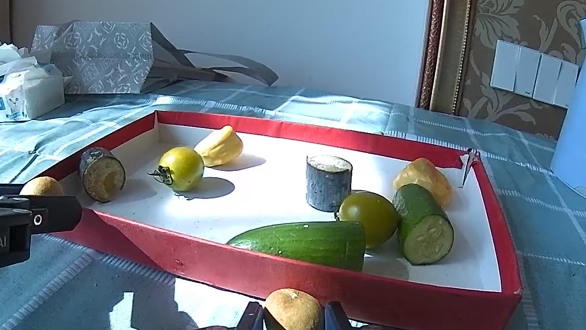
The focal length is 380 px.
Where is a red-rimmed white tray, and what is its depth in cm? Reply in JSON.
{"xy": [467, 294], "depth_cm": 15.3}
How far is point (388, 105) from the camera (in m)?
0.572
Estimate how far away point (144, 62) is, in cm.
52.3
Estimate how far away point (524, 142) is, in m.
0.468
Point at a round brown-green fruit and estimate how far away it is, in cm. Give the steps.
Location: (367, 207)
Endpoints: (349, 195), (390, 237)
Apparent size = √((390 - 349)² + (237 - 195)²) = 59 px
True size ≈ 3.6 cm
Depth = focal length × true size / apparent size = 380 × 3.6 / 59 = 23.2 cm
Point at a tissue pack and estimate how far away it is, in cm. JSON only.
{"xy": [27, 94], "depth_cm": 43.8}
